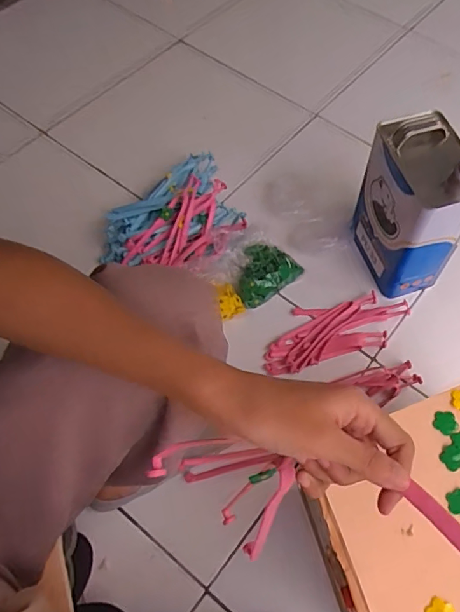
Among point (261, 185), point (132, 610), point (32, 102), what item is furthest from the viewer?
point (32, 102)

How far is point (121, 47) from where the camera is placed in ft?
3.78

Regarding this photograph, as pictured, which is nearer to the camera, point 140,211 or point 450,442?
point 450,442

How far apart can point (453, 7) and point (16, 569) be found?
4.615 ft

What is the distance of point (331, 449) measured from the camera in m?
0.24

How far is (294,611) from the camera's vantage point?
0.58 meters

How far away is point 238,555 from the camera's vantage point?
0.62m

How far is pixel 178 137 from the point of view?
0.99 m

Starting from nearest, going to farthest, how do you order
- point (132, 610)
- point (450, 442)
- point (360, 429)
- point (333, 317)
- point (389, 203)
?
point (360, 429), point (450, 442), point (132, 610), point (389, 203), point (333, 317)

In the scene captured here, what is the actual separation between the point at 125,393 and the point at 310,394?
0.534 ft

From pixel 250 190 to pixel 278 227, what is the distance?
116 millimetres

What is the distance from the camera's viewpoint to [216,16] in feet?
3.64

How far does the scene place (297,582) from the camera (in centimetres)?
59.5

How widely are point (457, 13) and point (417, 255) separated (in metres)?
0.85

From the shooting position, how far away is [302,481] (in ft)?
0.89

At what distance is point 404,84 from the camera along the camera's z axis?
1.01 m

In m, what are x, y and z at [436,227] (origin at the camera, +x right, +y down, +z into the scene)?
(0.280, -0.106, 0.604)

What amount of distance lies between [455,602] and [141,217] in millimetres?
670

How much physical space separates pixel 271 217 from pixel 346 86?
0.42 metres

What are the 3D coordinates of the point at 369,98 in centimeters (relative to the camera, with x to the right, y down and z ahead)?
(31.8, -46.6, 102.3)

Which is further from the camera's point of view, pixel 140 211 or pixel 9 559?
pixel 140 211

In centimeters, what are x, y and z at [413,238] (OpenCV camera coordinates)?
(25.5, -9.4, 62.2)

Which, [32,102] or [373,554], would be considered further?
[32,102]
